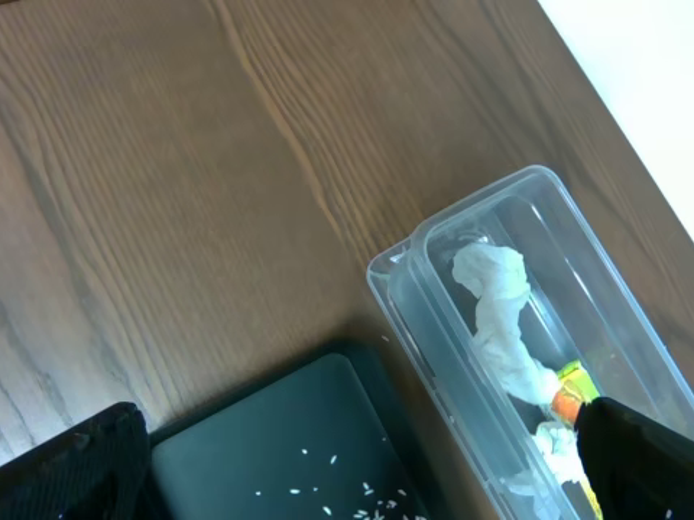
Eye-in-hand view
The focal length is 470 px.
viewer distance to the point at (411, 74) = 46.7 cm
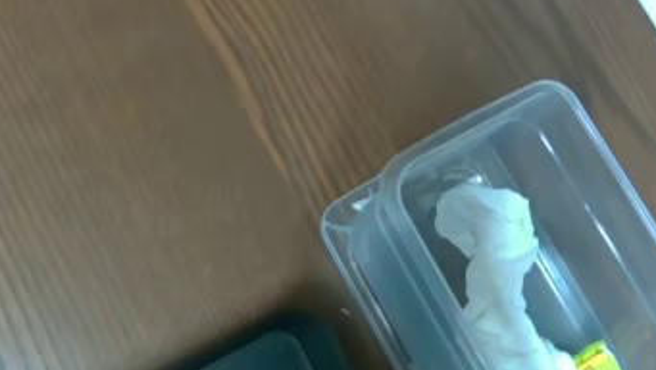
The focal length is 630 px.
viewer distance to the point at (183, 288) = 36.2 cm
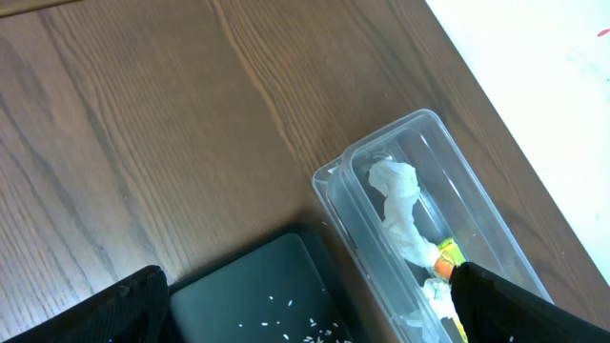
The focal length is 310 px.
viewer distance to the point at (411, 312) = 36.2 cm
